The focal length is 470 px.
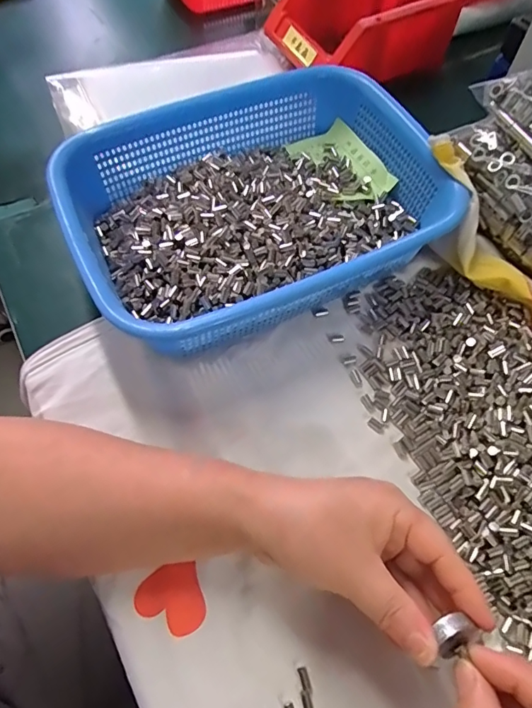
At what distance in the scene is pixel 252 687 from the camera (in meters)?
0.27

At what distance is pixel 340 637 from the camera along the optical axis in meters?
0.28

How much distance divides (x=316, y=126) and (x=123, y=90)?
0.19 meters

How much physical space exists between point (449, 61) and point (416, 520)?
0.55 meters

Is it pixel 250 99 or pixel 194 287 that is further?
pixel 250 99

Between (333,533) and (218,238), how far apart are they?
230mm

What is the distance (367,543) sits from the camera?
0.24 m

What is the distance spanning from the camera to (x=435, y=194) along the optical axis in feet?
1.23

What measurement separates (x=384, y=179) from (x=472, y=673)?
36.4cm

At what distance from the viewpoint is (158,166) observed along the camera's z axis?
41.1cm

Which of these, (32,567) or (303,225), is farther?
(303,225)

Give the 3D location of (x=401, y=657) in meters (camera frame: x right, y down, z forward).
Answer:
(0.077, 0.173, 0.267)

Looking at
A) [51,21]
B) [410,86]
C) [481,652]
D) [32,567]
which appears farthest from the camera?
[51,21]

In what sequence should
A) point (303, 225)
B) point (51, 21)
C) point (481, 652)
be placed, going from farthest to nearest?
point (51, 21)
point (303, 225)
point (481, 652)

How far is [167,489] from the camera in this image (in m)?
0.26

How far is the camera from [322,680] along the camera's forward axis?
267 millimetres

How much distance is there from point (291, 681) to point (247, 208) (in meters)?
0.32

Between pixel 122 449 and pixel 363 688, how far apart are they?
0.634ft

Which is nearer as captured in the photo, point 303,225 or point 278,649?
point 278,649

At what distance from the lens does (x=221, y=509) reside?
24.6 centimetres

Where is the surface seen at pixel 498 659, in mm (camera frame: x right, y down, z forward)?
(104, 137, 210)

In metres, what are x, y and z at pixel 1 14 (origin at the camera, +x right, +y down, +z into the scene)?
(-0.315, -0.404, 0.556)

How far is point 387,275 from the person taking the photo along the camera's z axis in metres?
0.39
